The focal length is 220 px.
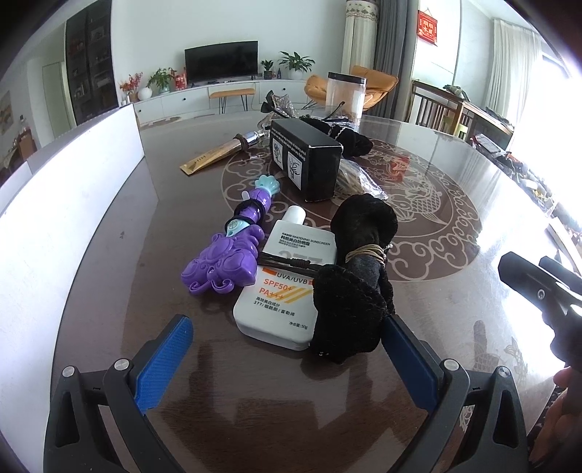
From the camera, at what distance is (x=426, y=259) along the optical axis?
0.551 feet

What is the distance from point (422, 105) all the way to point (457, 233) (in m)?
2.352

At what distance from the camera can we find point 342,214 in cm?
14.0

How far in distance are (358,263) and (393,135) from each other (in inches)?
18.37

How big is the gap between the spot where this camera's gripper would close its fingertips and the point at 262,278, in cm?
2.3

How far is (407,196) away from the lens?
0.242 metres

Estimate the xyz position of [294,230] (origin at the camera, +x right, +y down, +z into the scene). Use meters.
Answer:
(0.006, -0.014, 0.154)

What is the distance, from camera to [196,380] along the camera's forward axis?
0.330ft

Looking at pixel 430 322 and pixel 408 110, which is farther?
pixel 408 110

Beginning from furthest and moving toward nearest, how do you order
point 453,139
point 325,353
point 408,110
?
point 408,110, point 453,139, point 325,353

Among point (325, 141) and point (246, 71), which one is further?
point (246, 71)

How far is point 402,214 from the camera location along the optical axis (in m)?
0.212

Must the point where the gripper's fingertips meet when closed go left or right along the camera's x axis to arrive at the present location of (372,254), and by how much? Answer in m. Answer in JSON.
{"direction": "right", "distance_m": 0.048}

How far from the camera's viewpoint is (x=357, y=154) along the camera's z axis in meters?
0.292

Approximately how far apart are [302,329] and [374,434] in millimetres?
73

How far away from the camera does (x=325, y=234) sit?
15.1 cm

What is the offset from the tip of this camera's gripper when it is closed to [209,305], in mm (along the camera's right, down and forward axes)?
(-47, 0, 2)

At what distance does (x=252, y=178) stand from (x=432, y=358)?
0.744 feet

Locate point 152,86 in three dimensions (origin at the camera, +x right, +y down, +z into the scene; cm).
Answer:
(-163.1, -202.1, 184.0)

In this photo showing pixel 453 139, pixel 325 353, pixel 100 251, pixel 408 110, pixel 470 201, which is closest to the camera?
pixel 325 353

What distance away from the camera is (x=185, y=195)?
213 millimetres

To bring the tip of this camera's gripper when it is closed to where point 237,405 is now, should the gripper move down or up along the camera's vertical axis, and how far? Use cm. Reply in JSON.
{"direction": "down", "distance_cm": 4.4}

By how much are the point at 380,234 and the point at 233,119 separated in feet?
1.413

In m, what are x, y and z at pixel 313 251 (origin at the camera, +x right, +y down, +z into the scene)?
(0.018, 0.000, 0.142)

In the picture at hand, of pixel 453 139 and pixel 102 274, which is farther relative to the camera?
pixel 453 139

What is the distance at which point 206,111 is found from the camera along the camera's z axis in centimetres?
209.1

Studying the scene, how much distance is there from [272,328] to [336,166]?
0.148m
